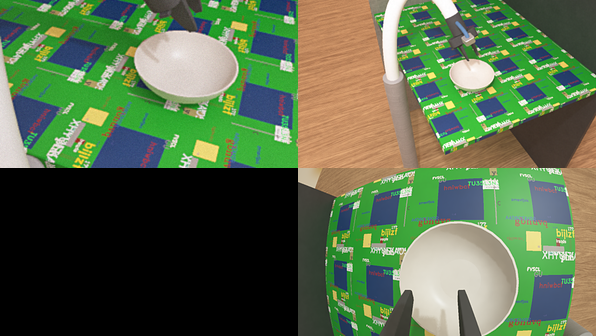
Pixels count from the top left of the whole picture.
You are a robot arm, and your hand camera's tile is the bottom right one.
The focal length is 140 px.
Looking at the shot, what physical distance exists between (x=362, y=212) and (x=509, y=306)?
40.7 cm

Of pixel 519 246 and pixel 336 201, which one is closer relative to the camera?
pixel 519 246

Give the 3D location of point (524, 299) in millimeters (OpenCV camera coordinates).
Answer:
(142, 87, 210)

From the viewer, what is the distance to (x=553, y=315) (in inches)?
7.47

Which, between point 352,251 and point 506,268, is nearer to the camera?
point 506,268

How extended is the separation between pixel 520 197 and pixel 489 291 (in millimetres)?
184

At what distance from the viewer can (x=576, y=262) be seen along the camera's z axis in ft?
2.858

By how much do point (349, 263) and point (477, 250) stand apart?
13.98 inches

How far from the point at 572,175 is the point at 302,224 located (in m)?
2.126

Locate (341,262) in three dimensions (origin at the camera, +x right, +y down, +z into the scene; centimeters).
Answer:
(-33.4, 3.3, 34.3)

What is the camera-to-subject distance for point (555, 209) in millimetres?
201

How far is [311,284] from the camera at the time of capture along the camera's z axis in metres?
0.308

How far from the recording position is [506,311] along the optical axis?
17.0 centimetres

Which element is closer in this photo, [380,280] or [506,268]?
[506,268]

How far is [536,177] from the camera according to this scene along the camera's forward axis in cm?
21.3

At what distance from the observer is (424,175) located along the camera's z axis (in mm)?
280

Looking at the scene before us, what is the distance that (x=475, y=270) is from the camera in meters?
0.234
